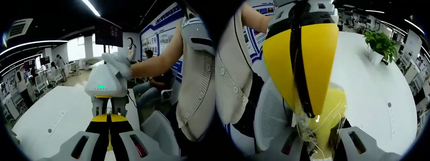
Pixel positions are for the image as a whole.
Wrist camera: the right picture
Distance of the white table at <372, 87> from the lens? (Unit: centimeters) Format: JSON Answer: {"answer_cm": 39.3}
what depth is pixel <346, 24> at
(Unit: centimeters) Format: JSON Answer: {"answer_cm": 426.9}
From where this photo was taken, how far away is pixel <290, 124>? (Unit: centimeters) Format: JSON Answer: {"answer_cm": 27.7}
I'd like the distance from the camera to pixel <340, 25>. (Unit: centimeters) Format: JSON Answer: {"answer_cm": 192.8}
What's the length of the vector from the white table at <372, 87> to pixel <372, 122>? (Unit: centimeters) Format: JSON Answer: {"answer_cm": 23.7}
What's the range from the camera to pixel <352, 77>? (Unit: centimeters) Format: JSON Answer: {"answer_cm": 45.7}
